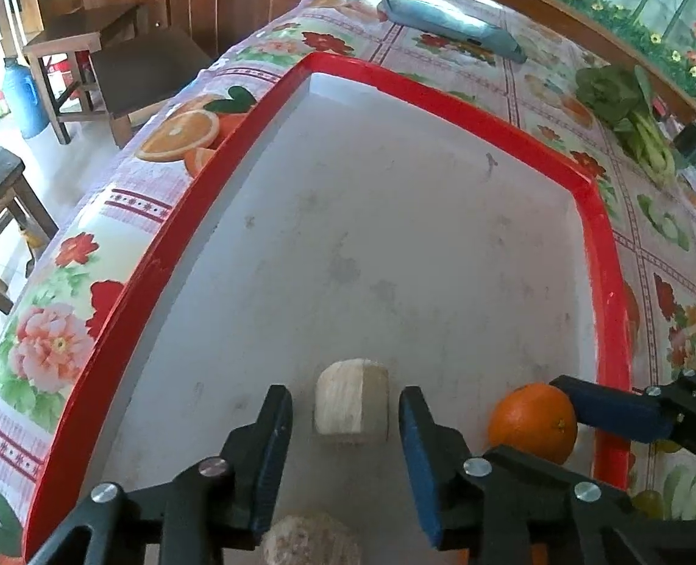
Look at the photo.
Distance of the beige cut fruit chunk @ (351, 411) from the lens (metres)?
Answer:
The beige cut fruit chunk @ (351, 411) sits about 0.10 m away.
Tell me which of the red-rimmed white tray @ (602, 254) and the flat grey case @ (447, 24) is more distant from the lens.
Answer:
That would be the flat grey case.
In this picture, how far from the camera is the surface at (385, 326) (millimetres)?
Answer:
That's 149 mm.
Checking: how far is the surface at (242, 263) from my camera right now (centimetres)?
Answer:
About 15 cm.
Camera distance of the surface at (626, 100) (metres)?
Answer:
I'd say 0.29 m.
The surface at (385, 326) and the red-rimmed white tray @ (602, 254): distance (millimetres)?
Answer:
It's about 136 mm.
